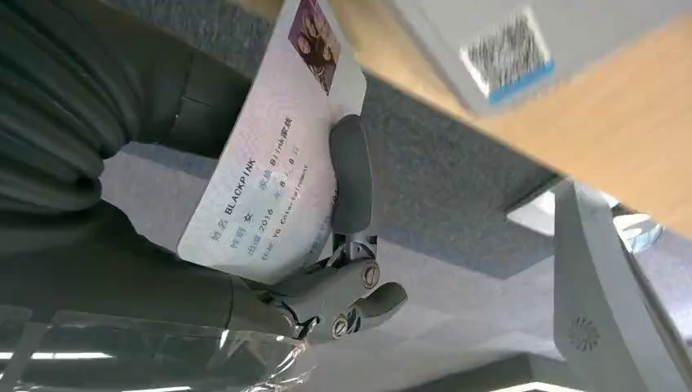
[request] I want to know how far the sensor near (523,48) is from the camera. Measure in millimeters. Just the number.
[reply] 109
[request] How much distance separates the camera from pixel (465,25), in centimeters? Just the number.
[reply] 10
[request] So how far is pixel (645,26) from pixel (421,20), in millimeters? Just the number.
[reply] 67
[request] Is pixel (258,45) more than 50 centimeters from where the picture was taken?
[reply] yep
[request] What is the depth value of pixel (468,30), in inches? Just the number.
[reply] 4
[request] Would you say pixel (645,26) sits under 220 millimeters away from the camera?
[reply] yep
